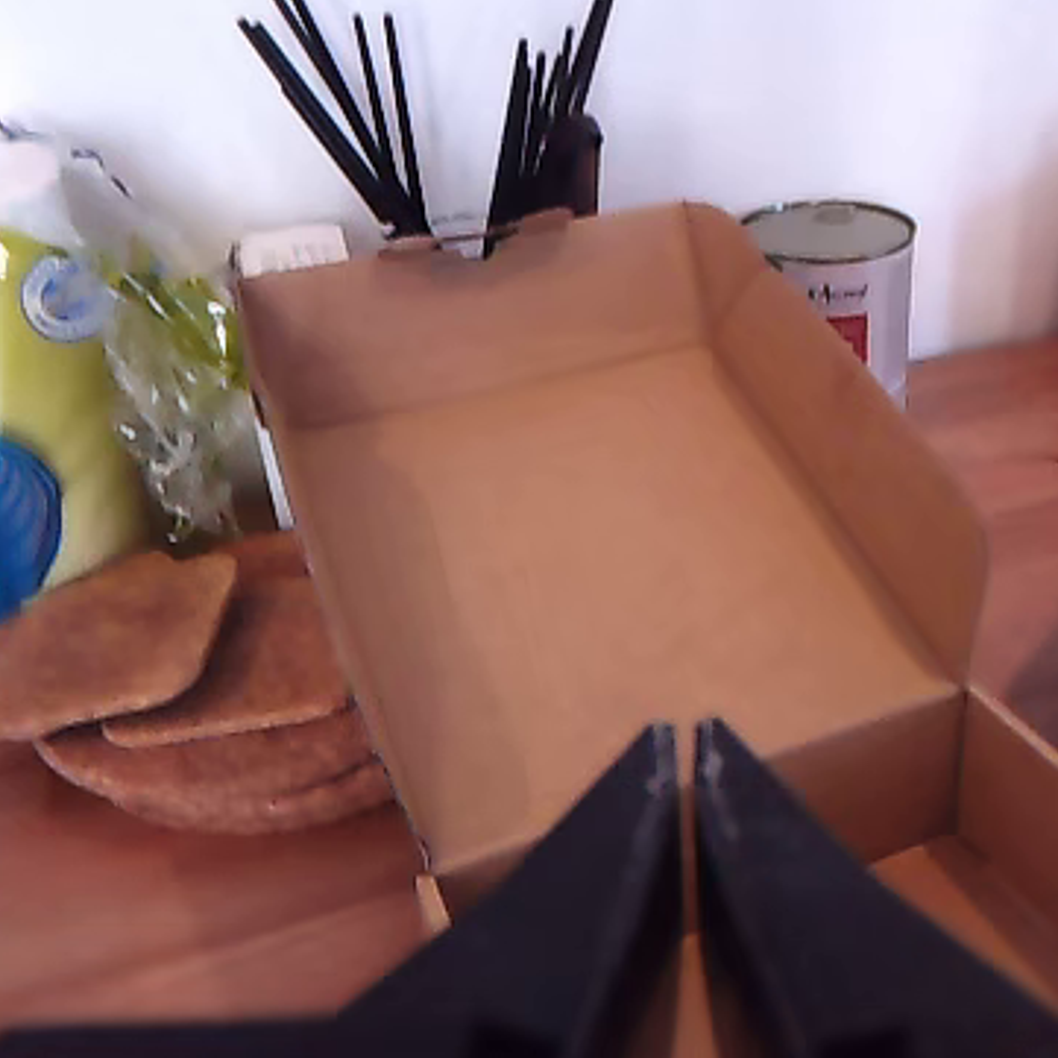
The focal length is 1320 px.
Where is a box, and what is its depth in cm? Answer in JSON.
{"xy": [602, 487], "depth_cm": 51.0}
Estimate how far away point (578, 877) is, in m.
0.098
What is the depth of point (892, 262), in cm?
70.3
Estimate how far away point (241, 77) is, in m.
0.642
